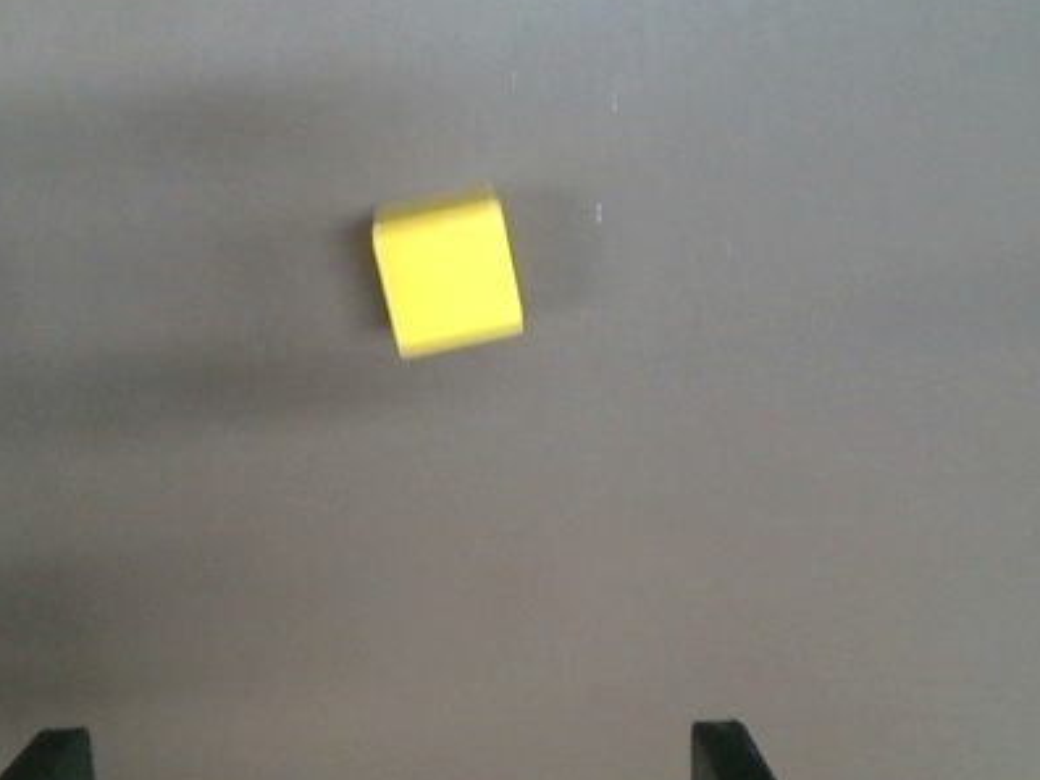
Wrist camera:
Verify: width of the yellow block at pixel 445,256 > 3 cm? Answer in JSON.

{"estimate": true}

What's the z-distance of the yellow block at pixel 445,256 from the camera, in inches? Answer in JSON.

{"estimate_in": 15.3}

